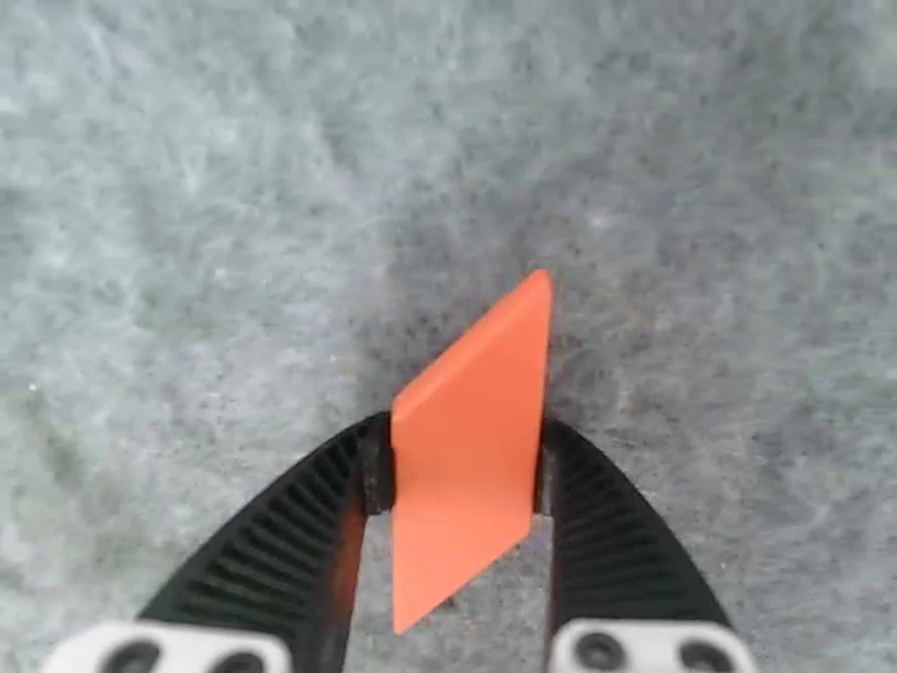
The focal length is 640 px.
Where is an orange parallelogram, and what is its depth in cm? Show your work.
Location: (468, 417)
Edge pixels: (393, 444), (535, 457)
Size in the image = √((535 - 393)² + (457 - 444)²) = 143 px
Real size ≈ 2.6 cm
Distance from the camera = focal length · real size / size in the image = 640 · 2.6 / 143 = 11.6 cm
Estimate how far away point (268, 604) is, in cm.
8.1
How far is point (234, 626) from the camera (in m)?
0.08
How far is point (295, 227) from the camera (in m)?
0.11
